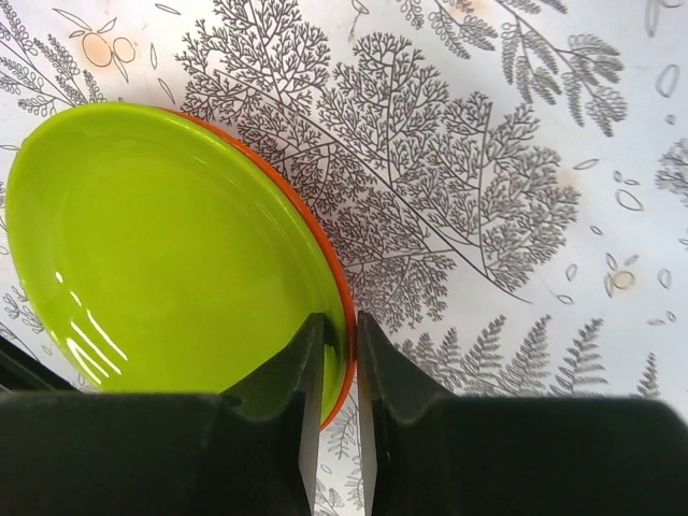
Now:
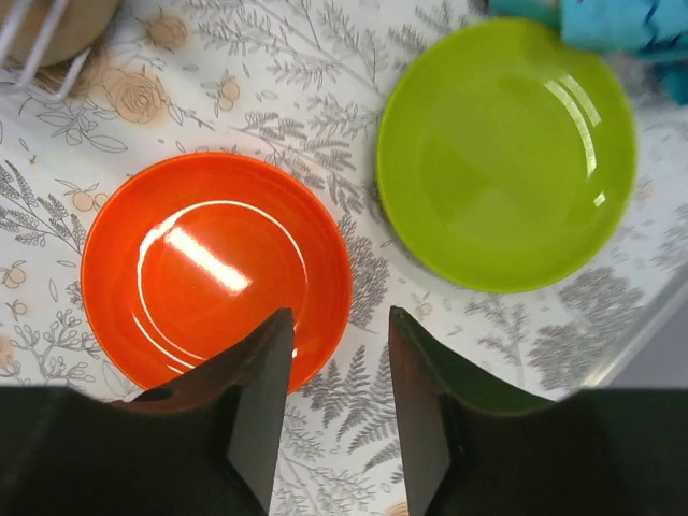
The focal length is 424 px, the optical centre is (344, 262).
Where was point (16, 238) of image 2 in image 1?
[19, 103]
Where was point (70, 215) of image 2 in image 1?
[82, 72]
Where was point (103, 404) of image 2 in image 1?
on the gripper
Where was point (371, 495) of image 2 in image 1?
hidden
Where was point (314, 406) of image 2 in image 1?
hidden
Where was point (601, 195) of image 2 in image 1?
out of view
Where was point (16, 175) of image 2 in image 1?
out of view
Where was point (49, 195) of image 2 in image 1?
[49, 36]
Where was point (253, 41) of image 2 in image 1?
out of view
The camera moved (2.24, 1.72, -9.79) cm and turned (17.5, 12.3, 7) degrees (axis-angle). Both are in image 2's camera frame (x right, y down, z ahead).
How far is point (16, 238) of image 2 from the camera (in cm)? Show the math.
Same point in image 1: (19, 103)
Lens distortion: small
Without the rotation = (19, 103) rotated by (-17.5, -12.3, -7) degrees = (-143, 273)
Parallax in x = -143 − 16 = -159 px
Pixels from centre = -143 − 344 = -487 px
Depth = (focal length × move right − pixels from centre × move ahead) / parallax = (424 × 2.24 − (-487) × (-9.79)) / (-159) = (949.76 − 4767.73) / (-159) = -3817.97 / (-159) = 24.0 cm
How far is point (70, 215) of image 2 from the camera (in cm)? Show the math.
Same point in image 1: (82, 72)
Lens distortion: small
Without the rotation = (82, 72) rotated by (-17.5, -12.3, -7) degrees = (-52, 234)
Parallax in x = -52 − 70 = -122 px
Pixels from centre = -52 − 344 = -396 px
Depth = (focal length × move right − pixels from centre × move ahead) / parallax = (424 × 2.24 − (-396) × (-9.79)) / (-122) = (949.76 − 3876.84) / (-122) = -2927.08 / (-122) = 24.0 cm
